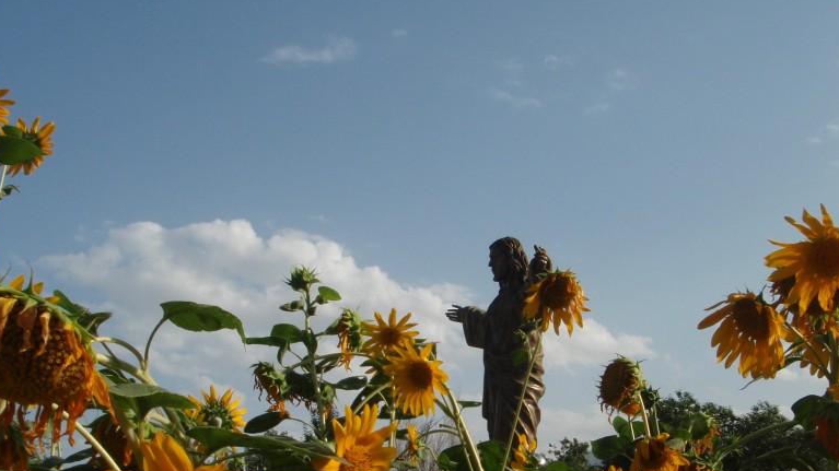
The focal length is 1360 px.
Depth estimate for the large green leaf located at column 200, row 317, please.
132 cm.
